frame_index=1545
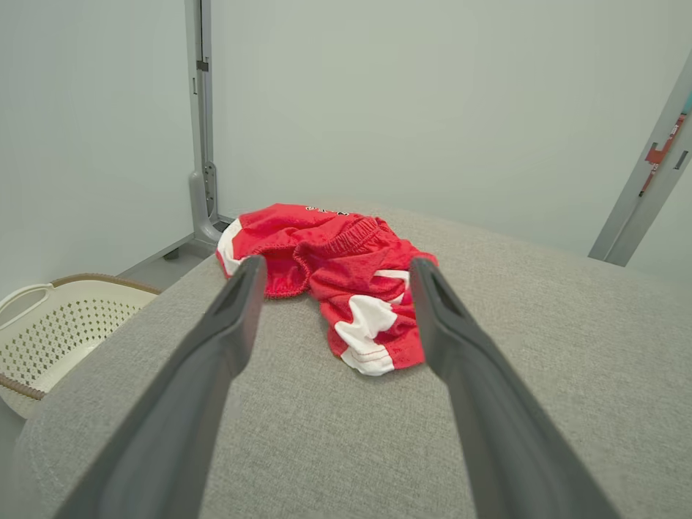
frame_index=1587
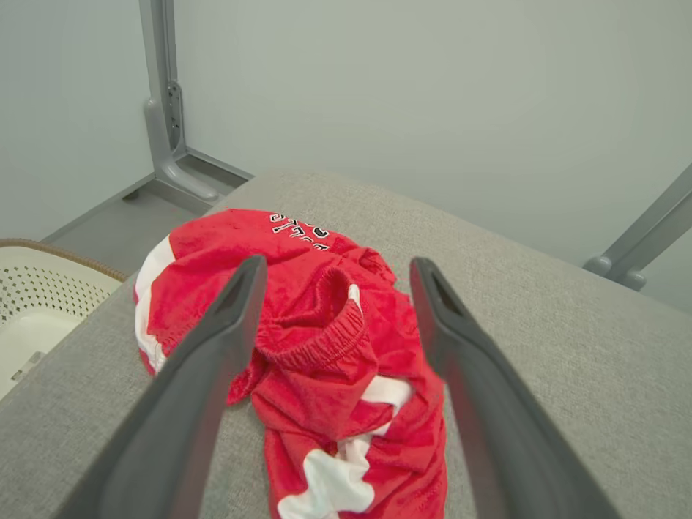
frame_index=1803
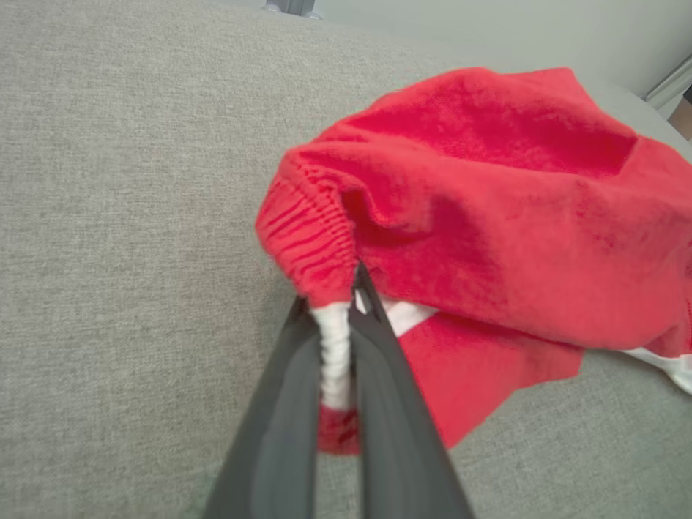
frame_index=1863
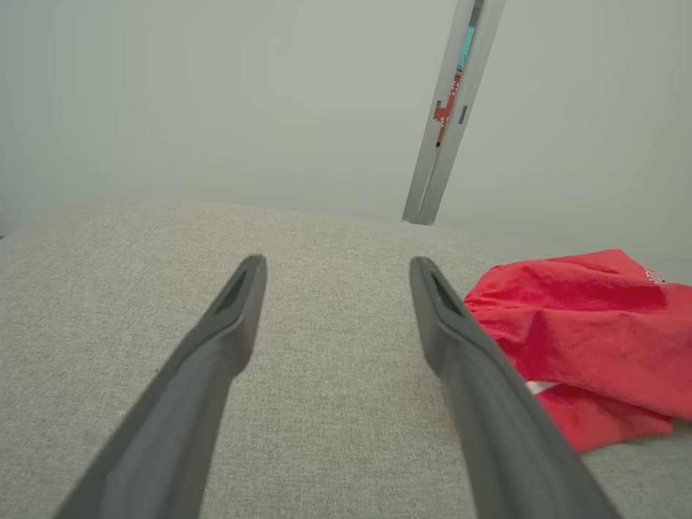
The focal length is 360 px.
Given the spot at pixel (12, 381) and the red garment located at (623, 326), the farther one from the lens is the red garment located at (623, 326).
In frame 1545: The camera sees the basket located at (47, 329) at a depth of 58.0 centimetres.
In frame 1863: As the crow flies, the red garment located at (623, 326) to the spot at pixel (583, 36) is 66.1 centimetres.
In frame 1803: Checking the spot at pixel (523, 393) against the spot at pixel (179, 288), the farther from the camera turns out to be the spot at pixel (523, 393).
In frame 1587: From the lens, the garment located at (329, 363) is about 19.1 centimetres away.
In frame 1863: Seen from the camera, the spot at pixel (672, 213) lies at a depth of 86.3 centimetres.
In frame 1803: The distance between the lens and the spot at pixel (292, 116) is 20.7 centimetres.
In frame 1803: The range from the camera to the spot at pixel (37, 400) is 10.5 centimetres.
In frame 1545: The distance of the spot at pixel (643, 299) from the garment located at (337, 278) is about 35.2 centimetres.
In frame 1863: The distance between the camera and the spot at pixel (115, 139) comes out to 68.4 centimetres.
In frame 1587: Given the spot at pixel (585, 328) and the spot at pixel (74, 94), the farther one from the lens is the spot at pixel (74, 94).
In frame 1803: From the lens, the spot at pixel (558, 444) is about 16.8 centimetres away.
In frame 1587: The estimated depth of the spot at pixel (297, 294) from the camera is 24.8 centimetres.
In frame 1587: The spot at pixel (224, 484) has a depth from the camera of 19.3 centimetres.
